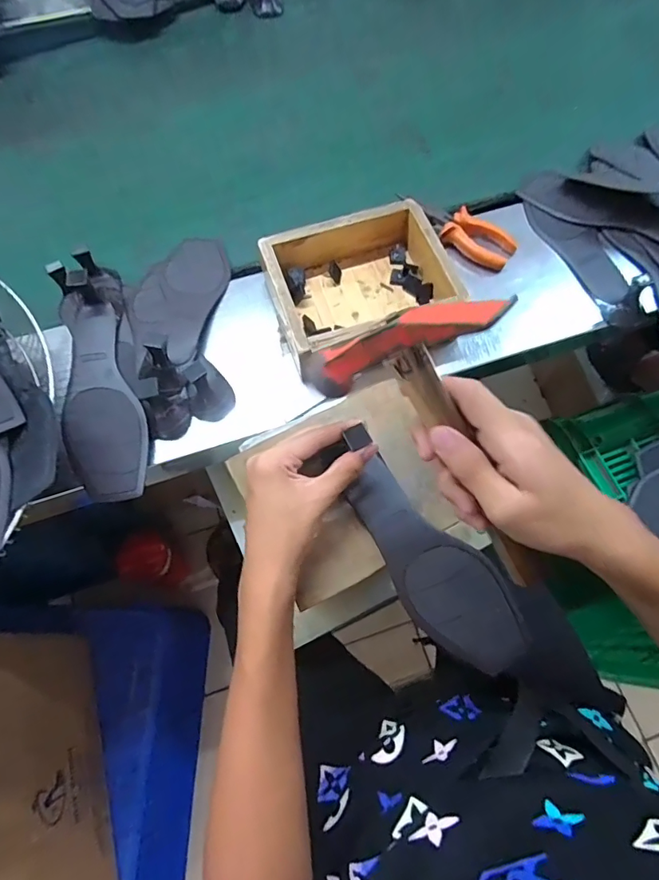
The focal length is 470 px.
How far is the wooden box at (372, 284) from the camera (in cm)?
49.7
